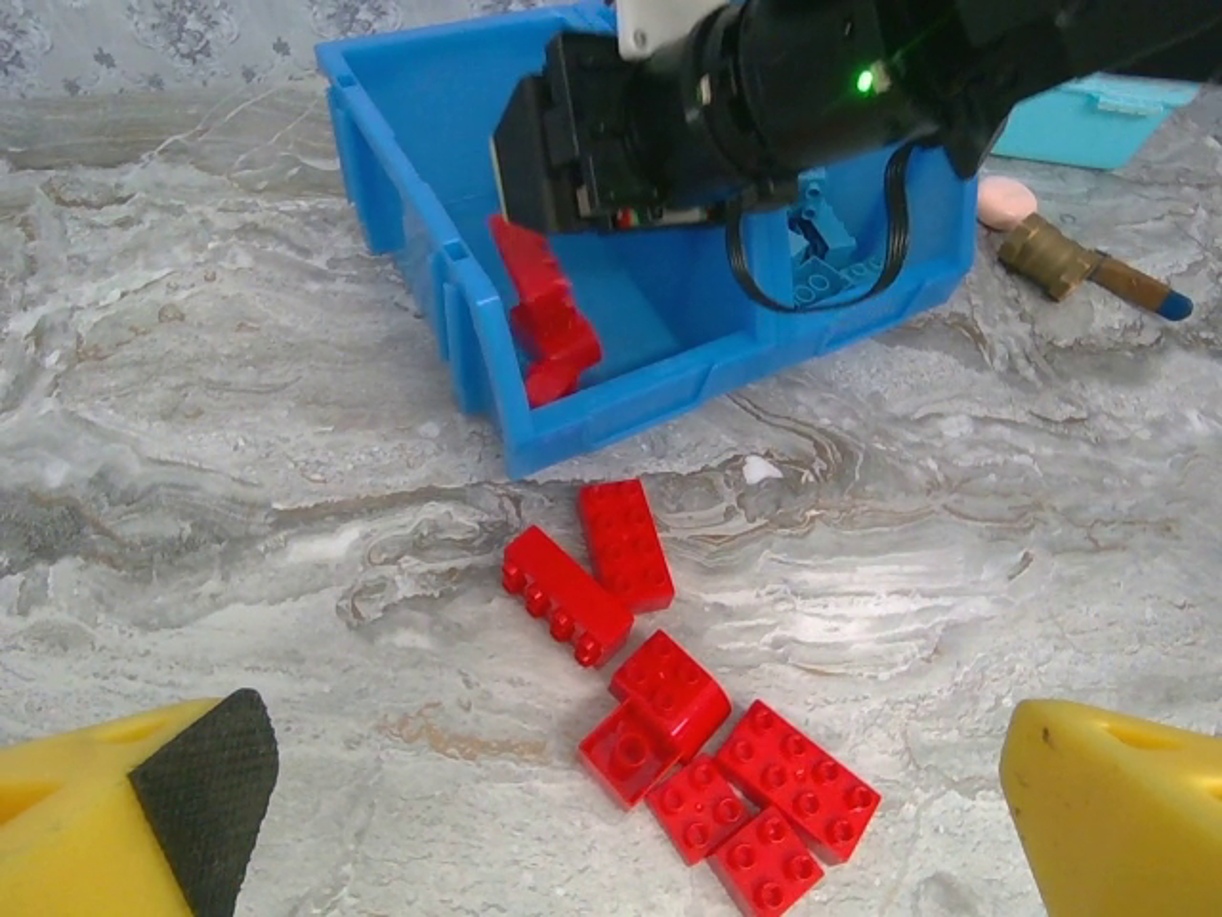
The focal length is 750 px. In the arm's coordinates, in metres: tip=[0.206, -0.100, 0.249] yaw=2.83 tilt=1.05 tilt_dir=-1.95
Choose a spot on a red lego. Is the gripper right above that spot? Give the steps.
Red lego: pixel (783, 772)
Going straight down, the gripper lands at: (555, 897)
Offset right in the picture ≈ 0.091 m
Offset up in the picture ≈ 0.045 m
Picture right, in the arm's axes = (cos(yaw), sin(yaw)) = (cos(2.83), sin(2.83)) = (-0.952, 0.307)
Picture up, in the arm's axes = (-sin(yaw), cos(yaw)) = (-0.307, -0.952)
Move = offset right × picture right + offset up × picture up = 0.091 × (-0.952, 0.307) + 0.045 × (-0.307, -0.952) = (-0.100, -0.015) m
New position = tip + move = (0.206, -0.100) + (-0.100, -0.015) = (0.106, -0.115) m
Distance to move = √((-0.100)² + (-0.015)²) = 0.101 m
Lined up (within 0.02 m)? 0.101 ≥ 0.02, so no
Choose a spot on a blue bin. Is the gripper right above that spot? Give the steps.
Blue bin: pixel (417, 96)
Going straight down, the gripper lands at: (555, 897)
Offset right in the picture ≈ -0.104 m
Offset up in the picture ≈ 0.387 m
Picture right, in the arm's axes = (cos(yaw), sin(yaw)) = (cos(2.83), sin(2.83)) = (-0.952, 0.307)
Picture up, in the arm's axes = (-sin(yaw), cos(yaw)) = (-0.307, -0.952)
Move = offset right × picture right + offset up × picture up = -0.104 × (-0.952, 0.307) + 0.387 × (-0.307, -0.952) = (-0.020, -0.400) m
New position = tip + move = (0.206, -0.100) + (-0.020, -0.400) = (0.186, -0.500) m
Distance to move = √((-0.020)² + (-0.400)²) = 0.400 m
Lined up (within 0.02 m)? 0.400 ≥ 0.02, so no
